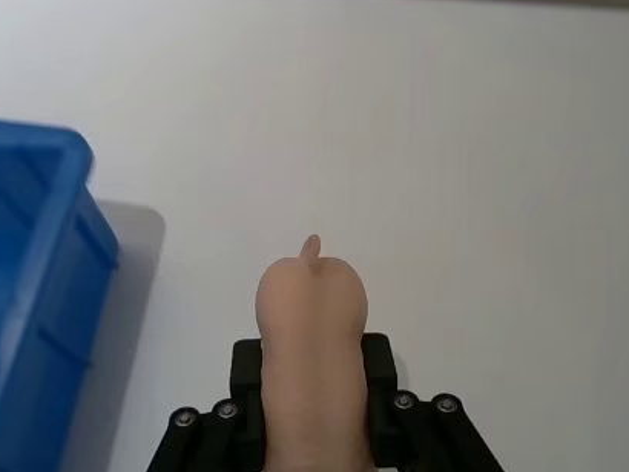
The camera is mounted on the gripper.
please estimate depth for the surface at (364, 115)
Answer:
~31.6 centimetres
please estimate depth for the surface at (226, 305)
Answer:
~26.7 centimetres
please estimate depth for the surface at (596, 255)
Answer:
~27.3 centimetres
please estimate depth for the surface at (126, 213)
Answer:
~29.2 centimetres
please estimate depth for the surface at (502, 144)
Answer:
~30.4 centimetres
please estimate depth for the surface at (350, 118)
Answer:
~31.6 centimetres
